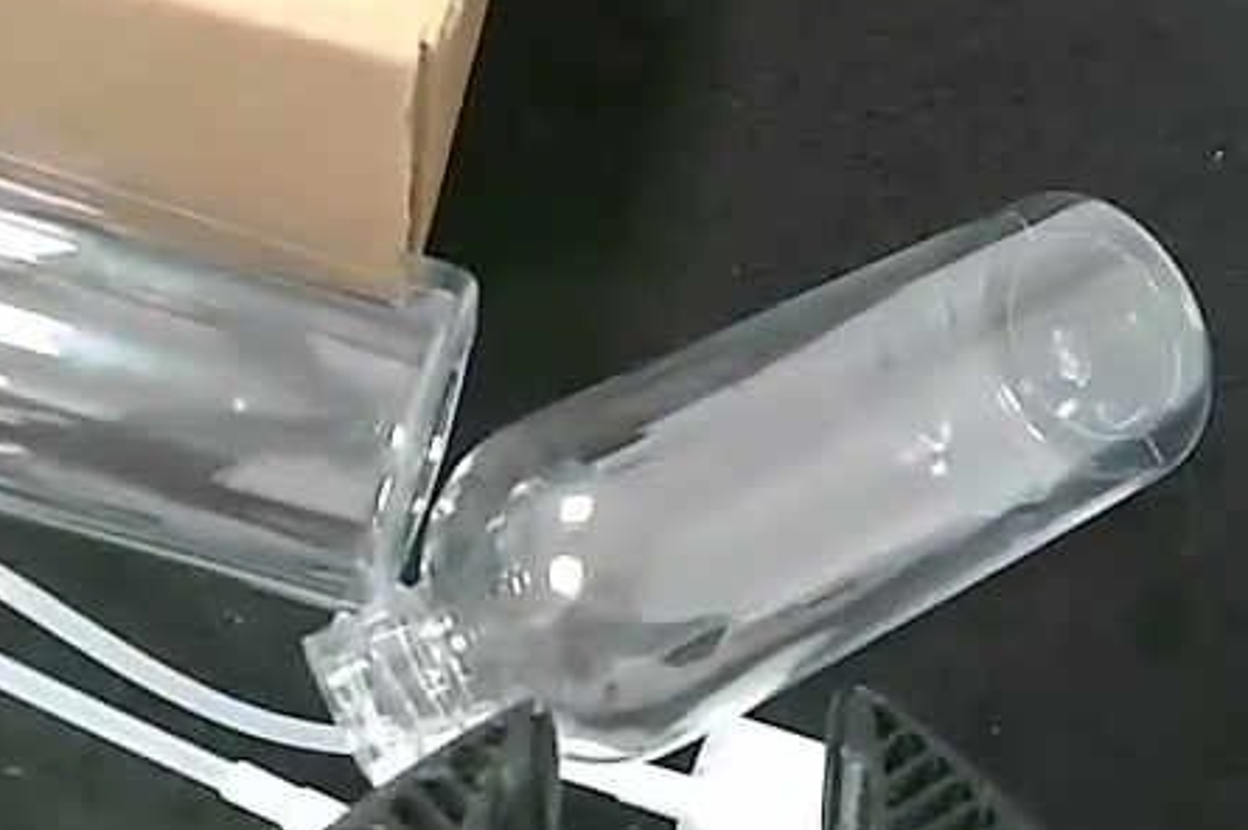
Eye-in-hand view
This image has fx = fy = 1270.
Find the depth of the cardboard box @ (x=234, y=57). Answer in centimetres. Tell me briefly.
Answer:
Seen from the camera, the cardboard box @ (x=234, y=57) lies at a depth of 13.2 cm.
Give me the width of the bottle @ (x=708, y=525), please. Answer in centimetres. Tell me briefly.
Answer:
The bottle @ (x=708, y=525) measures 4.2 cm across.
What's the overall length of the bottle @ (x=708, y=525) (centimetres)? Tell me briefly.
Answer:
The actual length of the bottle @ (x=708, y=525) is close to 11.4 cm.
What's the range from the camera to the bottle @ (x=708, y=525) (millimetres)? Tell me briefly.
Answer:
The bottle @ (x=708, y=525) is at a depth of 140 mm.
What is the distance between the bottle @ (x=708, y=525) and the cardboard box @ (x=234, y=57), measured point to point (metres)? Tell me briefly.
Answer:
Straight-line distance, the bottle @ (x=708, y=525) to the cardboard box @ (x=234, y=57): 0.070 m.
